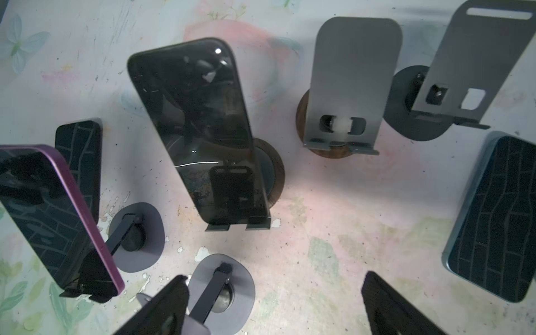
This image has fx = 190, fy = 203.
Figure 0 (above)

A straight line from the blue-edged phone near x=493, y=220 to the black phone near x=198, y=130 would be 29.6 centimeters long.
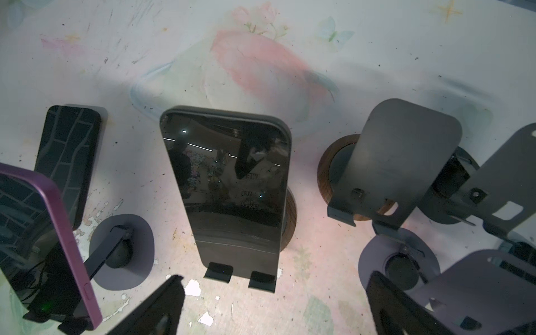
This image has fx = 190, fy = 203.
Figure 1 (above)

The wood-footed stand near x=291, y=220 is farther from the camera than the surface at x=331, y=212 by 4.5 centimeters.
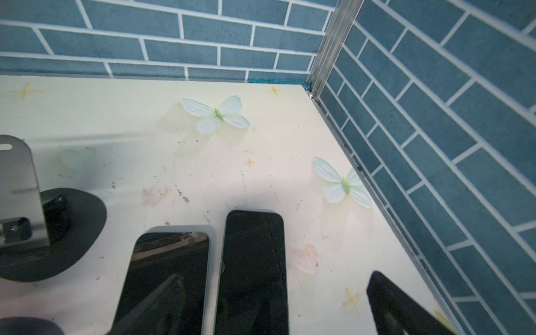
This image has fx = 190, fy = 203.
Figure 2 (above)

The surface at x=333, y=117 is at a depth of 47.3 centimeters.
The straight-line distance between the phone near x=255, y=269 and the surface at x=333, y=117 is 39.4 centimeters.
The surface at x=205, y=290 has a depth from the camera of 18.2 centimeters.
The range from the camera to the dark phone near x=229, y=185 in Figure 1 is 11.4 centimeters.
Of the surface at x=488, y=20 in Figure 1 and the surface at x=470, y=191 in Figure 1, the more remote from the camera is the surface at x=488, y=20 in Figure 1.
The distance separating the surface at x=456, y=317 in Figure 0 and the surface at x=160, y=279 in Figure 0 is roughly 33.7 centimeters.
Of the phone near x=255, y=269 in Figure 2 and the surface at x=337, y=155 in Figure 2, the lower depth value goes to the phone near x=255, y=269 in Figure 2.
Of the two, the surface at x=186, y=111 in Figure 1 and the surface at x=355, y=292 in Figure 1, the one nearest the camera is the surface at x=186, y=111 in Figure 1.
